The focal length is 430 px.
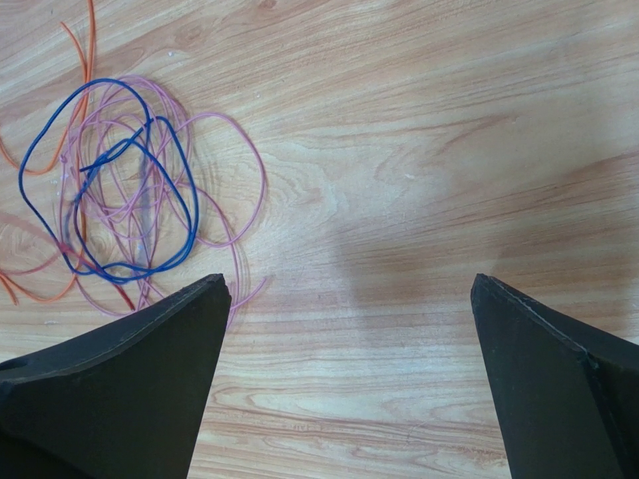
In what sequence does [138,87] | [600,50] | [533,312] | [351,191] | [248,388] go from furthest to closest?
1. [138,87]
2. [248,388]
3. [351,191]
4. [600,50]
5. [533,312]

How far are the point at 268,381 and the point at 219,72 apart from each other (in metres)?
0.154

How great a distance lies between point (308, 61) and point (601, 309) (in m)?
0.151

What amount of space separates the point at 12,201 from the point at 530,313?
0.348 meters

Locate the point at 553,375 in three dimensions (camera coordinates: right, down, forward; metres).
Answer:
(0.049, 0.028, 0.086)

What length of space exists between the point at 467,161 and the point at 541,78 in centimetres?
3.7

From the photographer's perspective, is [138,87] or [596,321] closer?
[596,321]

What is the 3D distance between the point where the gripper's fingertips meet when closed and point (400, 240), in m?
0.037

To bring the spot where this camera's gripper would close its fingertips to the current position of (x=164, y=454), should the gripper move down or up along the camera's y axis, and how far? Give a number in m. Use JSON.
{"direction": "down", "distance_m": 0.035}

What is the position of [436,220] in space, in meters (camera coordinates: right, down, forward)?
(0.046, -0.007, 0.165)

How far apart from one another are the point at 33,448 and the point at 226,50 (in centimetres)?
18.9

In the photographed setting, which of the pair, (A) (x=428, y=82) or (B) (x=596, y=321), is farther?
(A) (x=428, y=82)

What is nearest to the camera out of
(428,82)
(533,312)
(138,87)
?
(533,312)

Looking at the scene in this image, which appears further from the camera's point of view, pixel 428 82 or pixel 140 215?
pixel 140 215

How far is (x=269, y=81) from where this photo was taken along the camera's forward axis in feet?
0.652

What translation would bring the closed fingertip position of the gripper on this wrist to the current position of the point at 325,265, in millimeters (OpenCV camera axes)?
(-8, -5, 44)

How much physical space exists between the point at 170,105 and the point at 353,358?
160 mm

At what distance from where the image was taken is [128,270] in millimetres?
261

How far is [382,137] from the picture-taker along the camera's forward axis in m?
0.174

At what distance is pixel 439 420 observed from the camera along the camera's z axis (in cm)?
17.2

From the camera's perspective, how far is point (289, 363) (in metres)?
0.208

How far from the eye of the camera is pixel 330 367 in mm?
196

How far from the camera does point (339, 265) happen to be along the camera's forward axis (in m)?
0.189

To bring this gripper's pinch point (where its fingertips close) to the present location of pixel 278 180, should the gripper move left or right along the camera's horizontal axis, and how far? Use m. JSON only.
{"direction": "left", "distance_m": 0.029}

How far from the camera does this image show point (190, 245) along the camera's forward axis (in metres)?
0.232

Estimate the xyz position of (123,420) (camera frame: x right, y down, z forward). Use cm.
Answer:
(-3.8, 3.5, 8.6)

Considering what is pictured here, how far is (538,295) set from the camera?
14.9 cm
